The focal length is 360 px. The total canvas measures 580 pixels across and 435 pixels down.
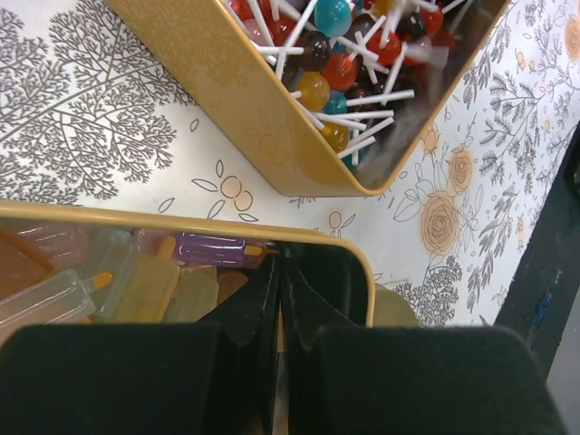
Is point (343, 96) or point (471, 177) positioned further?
point (471, 177)

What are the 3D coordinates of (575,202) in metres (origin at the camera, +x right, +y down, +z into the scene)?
(0.288, -0.018, 0.346)

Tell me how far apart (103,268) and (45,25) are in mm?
79

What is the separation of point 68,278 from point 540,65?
36.8 centimetres

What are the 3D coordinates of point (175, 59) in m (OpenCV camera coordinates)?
(-0.036, -0.055, 0.120)

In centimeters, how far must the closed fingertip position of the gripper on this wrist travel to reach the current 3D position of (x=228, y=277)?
2.2

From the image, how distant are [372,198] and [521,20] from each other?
21.4 centimetres

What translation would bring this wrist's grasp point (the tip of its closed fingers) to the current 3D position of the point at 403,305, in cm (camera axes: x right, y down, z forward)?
(6.8, 2.9, 4.5)

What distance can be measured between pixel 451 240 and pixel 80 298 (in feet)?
0.709

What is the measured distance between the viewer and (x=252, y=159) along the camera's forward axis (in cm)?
14.5

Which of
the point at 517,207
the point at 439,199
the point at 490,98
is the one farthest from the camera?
the point at 517,207

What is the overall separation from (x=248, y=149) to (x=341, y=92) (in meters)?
0.049

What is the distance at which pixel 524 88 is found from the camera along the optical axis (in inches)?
11.03

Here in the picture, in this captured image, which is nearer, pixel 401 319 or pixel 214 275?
pixel 214 275

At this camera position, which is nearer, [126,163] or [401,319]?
[126,163]

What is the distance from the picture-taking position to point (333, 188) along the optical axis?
12.3 cm

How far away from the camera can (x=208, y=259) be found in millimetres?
131

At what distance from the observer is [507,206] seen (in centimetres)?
27.4

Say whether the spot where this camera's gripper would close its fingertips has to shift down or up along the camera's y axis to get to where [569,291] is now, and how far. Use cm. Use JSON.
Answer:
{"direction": "down", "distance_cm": 5.2}

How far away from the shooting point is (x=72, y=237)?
0.372ft

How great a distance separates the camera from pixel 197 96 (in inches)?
5.19

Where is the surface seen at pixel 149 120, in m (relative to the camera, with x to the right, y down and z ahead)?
(-0.049, -0.036, 0.129)

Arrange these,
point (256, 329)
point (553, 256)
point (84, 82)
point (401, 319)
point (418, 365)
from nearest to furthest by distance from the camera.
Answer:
point (418, 365) → point (256, 329) → point (84, 82) → point (401, 319) → point (553, 256)

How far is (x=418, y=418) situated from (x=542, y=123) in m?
0.358

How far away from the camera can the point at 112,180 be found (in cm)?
12.3

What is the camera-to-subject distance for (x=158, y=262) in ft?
0.408

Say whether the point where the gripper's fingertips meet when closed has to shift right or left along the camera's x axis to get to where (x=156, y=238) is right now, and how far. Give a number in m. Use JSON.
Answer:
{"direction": "left", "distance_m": 0.042}
